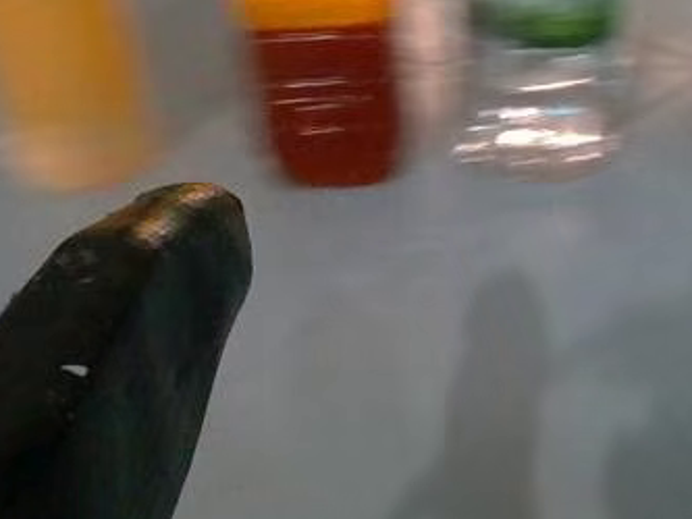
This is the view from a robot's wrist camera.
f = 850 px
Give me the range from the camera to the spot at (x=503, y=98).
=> Looks like 30.9 cm.
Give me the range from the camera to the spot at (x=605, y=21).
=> Looks like 28.6 cm.
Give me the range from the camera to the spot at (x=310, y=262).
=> Looks like 29.1 cm.
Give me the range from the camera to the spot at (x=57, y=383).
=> Looks like 6.6 cm.
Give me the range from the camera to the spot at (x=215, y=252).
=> Looks like 9.5 cm.
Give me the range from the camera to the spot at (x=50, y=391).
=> Looks like 6.6 cm.
